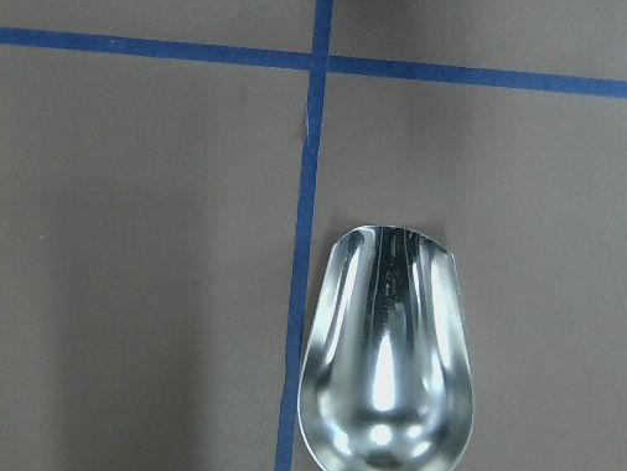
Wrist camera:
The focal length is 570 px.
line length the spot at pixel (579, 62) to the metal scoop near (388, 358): 21.0 cm
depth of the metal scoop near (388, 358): 33.4 cm
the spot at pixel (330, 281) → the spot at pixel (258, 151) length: 8.9 cm
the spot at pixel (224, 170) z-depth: 34.1 cm
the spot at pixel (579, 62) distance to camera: 34.9 cm
